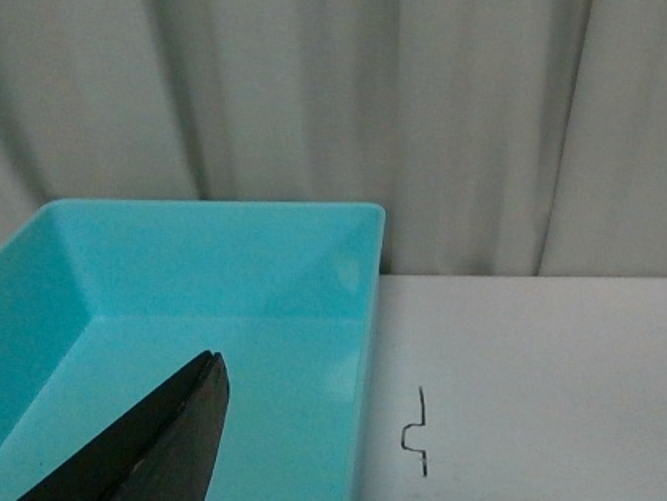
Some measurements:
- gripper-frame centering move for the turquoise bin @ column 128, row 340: left 22.3 cm; down 24.2 cm
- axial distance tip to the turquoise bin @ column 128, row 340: 28.8 cm
